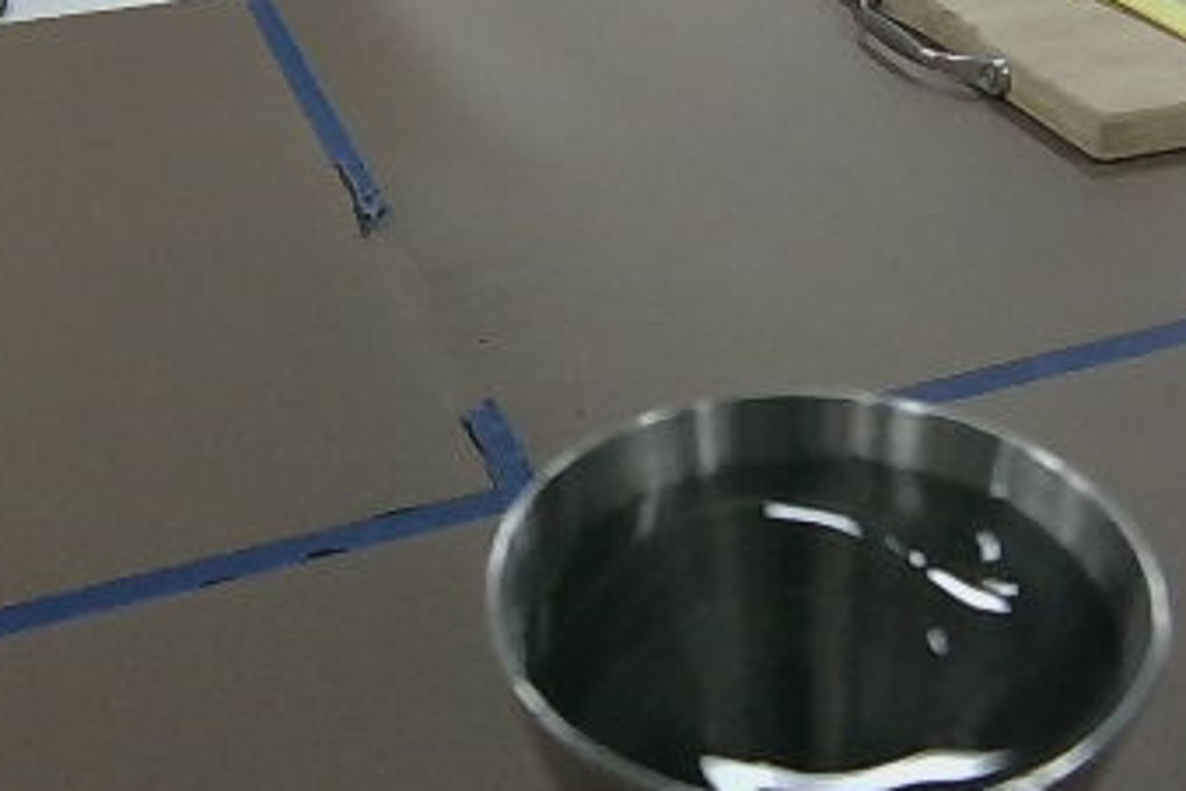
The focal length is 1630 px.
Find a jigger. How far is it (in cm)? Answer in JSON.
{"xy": [834, 642], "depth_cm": 19.5}
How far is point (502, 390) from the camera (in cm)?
42.3
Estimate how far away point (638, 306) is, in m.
0.46
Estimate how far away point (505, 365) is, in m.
0.43
